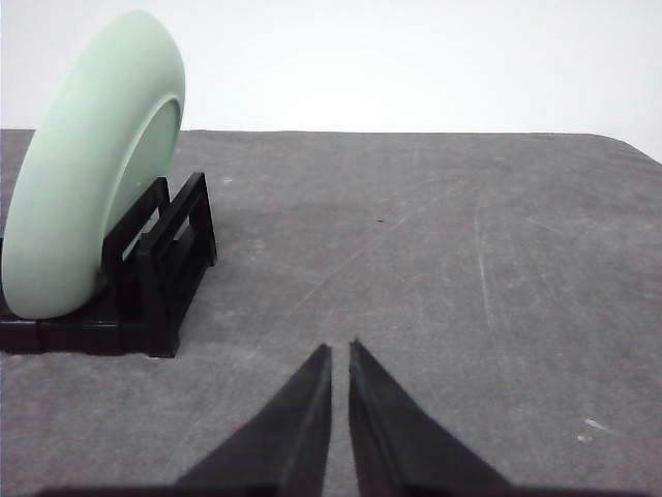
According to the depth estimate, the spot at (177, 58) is 29.0 centimeters from the camera.
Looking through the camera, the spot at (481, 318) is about 33.3 centimeters away.
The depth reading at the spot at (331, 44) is 64.6 centimeters.
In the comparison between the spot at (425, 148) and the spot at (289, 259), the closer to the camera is the spot at (289, 259).
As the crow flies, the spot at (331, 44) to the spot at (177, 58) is 40.1 centimeters.
